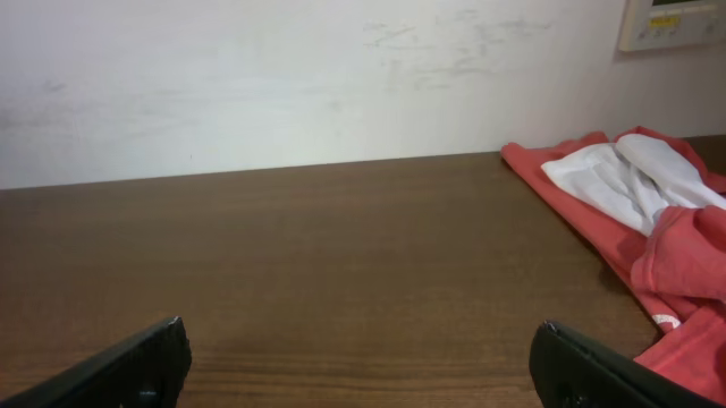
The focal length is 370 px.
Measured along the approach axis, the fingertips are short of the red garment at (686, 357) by 0.119 m.
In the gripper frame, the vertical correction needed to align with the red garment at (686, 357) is 0.135 m down.
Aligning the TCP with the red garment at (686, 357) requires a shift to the right.
